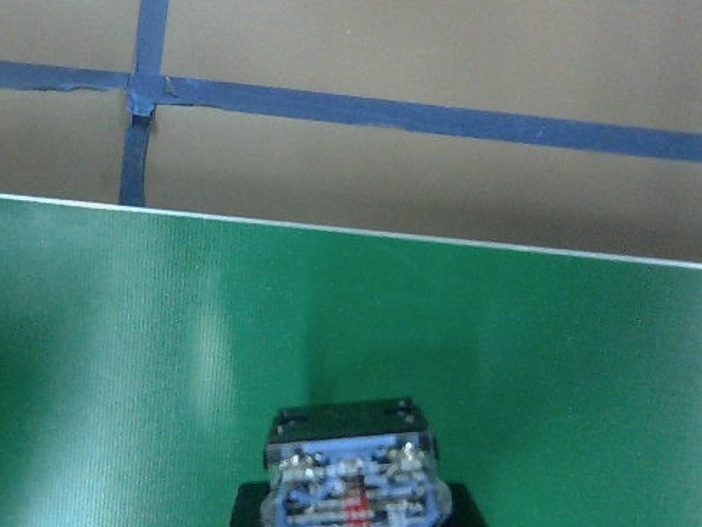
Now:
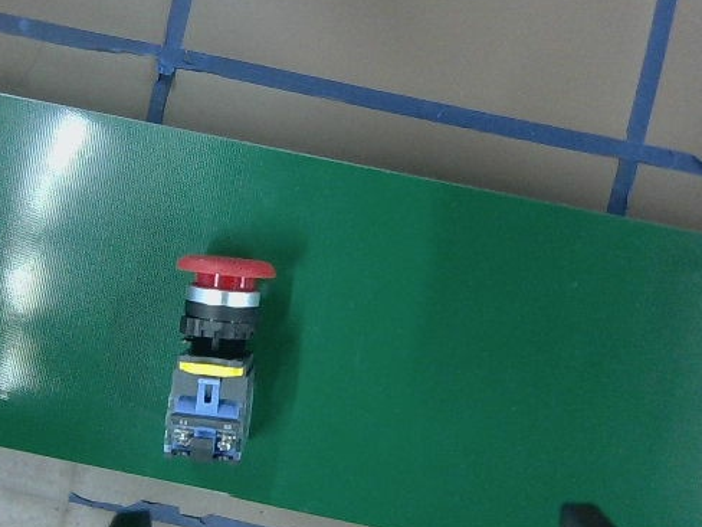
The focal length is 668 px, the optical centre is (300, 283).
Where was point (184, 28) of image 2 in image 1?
[161, 46]
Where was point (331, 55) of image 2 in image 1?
[377, 64]
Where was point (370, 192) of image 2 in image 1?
[485, 281]
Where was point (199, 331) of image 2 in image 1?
moved
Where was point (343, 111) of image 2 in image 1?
[401, 143]
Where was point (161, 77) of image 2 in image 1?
[136, 119]
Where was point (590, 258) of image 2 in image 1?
out of view
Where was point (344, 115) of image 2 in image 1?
[404, 149]
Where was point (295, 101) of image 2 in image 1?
[332, 135]
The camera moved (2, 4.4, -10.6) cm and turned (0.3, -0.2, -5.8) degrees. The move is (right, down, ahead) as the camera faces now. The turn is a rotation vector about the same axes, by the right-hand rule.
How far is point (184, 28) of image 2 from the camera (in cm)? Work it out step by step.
Match in image 1: (161, 46)
Lens distortion: small
Corrected for the turn = (161, 46) rotated by (-0.3, 0.2, 5.8) degrees = (188, 37)
Shift in y = 37 - 28 = 9 px, too small to triangulate
Estimated depth ≈ 34.3 cm
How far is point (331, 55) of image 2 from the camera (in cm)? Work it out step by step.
Match in image 1: (377, 64)
Lens distortion: small
Corrected for the turn = (377, 64) rotated by (-0.3, 0.2, 5.8) degrees = (401, 77)
Shift in x = 401 - 331 = 70 px
Pixels from centre = 401 - 300 = 101 px
Depth = (focal length · move right - pixels from centre · move ahead) / shift = (668 · 2 - 101 · (-10.6)) / 70 = (1336 - (-1070.6)) / 70 = 2406.6 / 70 = 34.4 cm
